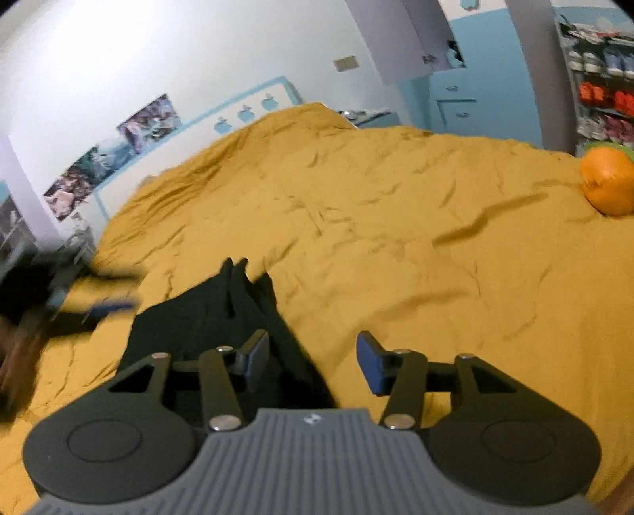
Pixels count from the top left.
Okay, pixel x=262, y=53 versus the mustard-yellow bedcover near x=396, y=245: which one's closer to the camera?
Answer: The mustard-yellow bedcover near x=396, y=245.
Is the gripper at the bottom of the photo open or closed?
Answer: The gripper is open, with its two fingers spread apart.
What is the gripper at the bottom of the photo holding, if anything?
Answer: It doesn't appear to be holding anything.
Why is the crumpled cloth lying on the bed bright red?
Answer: The crumpled cloth on the bed is actually black, not bright red.
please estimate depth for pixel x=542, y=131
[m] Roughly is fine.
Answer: 1.0 m.
